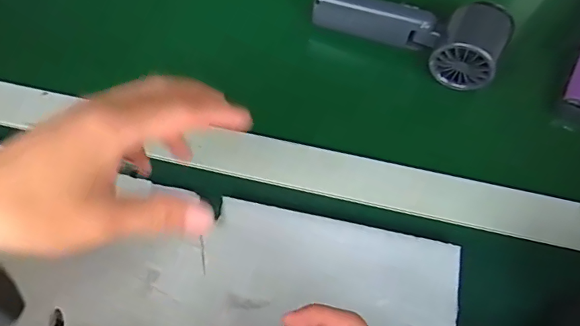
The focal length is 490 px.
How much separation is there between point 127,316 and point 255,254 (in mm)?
99

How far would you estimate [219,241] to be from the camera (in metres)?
0.354

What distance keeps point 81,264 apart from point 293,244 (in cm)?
15.4

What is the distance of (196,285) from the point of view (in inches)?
13.28

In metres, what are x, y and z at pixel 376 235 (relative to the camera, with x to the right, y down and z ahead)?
(0.062, 0.053, 0.366)

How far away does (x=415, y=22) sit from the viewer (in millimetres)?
433

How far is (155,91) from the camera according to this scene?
0.254m

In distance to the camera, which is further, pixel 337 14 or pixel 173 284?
pixel 337 14

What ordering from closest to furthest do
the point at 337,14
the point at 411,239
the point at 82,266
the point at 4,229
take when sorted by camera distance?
the point at 4,229
the point at 82,266
the point at 411,239
the point at 337,14

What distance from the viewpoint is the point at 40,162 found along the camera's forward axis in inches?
8.31

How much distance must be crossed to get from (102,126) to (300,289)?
0.186 metres

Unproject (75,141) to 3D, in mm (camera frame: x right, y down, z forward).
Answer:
(-99, -10, 218)

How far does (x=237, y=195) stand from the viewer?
0.373 metres

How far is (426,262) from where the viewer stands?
0.359 meters

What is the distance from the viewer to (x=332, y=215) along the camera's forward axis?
14.65 inches

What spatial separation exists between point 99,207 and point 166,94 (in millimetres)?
71

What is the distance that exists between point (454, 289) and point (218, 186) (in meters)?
0.183

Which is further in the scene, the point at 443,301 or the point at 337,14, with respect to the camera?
the point at 337,14

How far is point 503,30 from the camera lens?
1.430 feet

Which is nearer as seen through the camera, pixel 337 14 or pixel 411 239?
pixel 411 239

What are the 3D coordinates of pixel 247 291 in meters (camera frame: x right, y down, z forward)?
(-0.031, 0.091, 0.340)

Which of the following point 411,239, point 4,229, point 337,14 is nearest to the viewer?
point 4,229

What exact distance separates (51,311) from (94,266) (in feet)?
0.135
